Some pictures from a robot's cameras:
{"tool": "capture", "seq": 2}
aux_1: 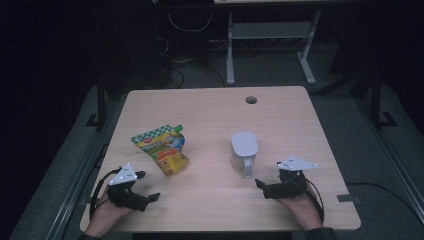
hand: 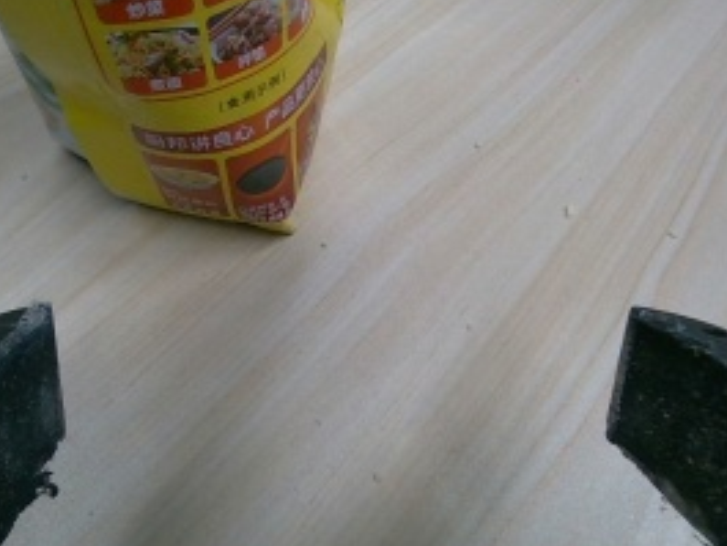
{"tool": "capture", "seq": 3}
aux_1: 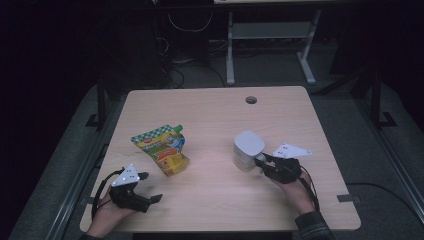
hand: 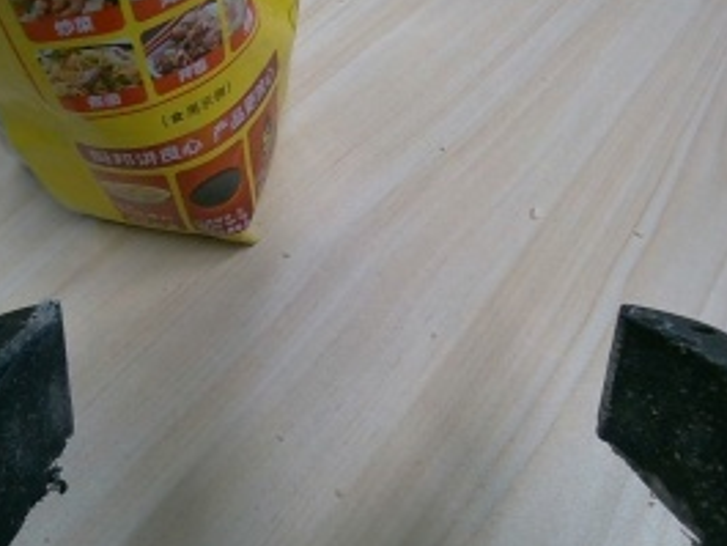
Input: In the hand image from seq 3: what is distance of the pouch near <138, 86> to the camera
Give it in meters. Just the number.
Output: 0.096
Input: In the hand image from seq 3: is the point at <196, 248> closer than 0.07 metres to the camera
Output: Nope
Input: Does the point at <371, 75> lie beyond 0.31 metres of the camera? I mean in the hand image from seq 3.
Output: Nope
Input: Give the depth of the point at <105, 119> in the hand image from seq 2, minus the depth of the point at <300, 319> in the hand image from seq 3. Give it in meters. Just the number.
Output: -0.034
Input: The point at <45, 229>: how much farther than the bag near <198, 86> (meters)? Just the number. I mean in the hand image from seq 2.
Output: 0.045
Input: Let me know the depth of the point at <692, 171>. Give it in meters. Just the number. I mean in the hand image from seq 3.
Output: 0.199
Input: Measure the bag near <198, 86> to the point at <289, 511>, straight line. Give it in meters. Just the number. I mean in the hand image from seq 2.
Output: 0.085
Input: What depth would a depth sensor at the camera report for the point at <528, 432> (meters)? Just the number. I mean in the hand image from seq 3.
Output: 0.140
